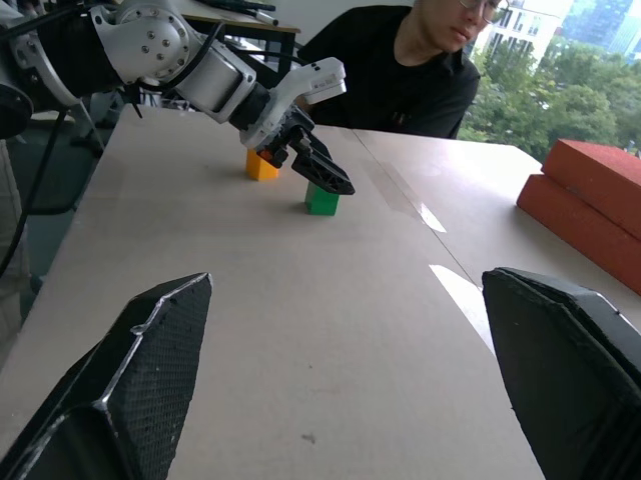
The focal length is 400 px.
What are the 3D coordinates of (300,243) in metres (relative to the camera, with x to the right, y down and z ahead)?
(-0.015, 0.003, 0.406)

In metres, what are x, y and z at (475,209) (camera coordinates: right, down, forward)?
(0.223, -0.043, 0.551)

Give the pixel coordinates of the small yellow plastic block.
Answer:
[260,166]

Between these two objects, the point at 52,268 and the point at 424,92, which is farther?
the point at 424,92

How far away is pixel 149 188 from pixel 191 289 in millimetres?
390

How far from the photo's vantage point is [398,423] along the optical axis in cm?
25.6

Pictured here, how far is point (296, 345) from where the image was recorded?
0.968 feet

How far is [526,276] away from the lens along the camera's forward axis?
8.6 centimetres

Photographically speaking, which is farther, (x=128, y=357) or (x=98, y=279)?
(x=98, y=279)

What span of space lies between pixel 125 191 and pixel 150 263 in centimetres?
12.7

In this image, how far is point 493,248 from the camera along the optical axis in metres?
0.469

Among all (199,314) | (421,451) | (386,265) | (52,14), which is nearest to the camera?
(199,314)

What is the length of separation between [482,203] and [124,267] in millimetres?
475

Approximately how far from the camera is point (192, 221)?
0.401 m

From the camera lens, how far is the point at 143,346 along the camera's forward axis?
65mm

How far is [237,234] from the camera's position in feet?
1.304

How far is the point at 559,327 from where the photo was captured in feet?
0.226

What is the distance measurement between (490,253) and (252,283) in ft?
0.930
